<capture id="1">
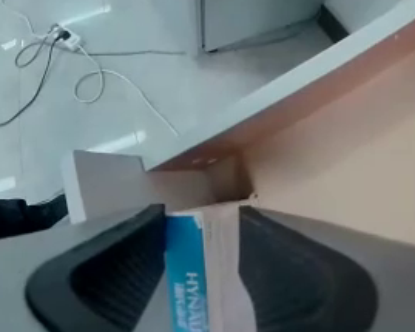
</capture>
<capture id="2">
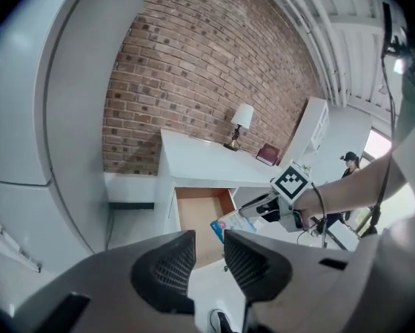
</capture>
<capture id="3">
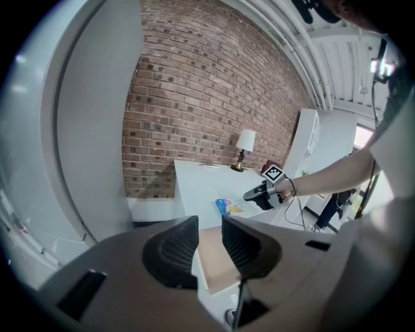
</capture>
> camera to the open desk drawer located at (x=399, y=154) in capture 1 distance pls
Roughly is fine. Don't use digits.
One hundred eighty-three millimetres
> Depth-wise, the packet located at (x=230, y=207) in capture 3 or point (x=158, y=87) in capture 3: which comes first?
The packet located at (x=230, y=207) in capture 3
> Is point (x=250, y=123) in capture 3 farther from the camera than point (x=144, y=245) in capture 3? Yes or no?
Yes
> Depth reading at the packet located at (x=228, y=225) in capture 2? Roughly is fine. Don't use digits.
Two hundred eighty-nine millimetres
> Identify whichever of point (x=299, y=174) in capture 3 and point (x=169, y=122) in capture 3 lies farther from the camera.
Point (x=299, y=174) in capture 3
